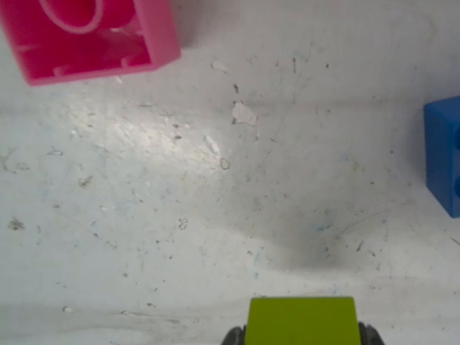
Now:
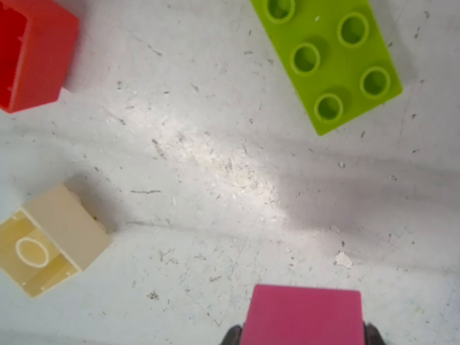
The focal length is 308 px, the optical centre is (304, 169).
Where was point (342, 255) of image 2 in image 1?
[240, 107]
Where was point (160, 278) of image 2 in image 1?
[14, 197]
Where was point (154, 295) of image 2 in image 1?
[16, 223]
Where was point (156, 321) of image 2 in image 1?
[34, 261]
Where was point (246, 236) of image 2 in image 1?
[104, 107]
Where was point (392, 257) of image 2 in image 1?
[305, 95]
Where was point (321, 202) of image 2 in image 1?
[188, 27]
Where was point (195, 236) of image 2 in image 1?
[37, 121]
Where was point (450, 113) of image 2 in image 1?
out of view
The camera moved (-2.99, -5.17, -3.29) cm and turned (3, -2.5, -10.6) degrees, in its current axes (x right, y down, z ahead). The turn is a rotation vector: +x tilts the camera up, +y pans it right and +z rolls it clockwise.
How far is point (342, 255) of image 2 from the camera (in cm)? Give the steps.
In image 1: (240, 107)
Lens distortion: small, but non-square pixels can throw off triangulation
Estimated depth: about 13.5 cm
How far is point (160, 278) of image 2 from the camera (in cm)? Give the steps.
In image 1: (14, 197)
Lens distortion: small, but non-square pixels can throw off triangulation
Estimated depth: about 14.6 cm
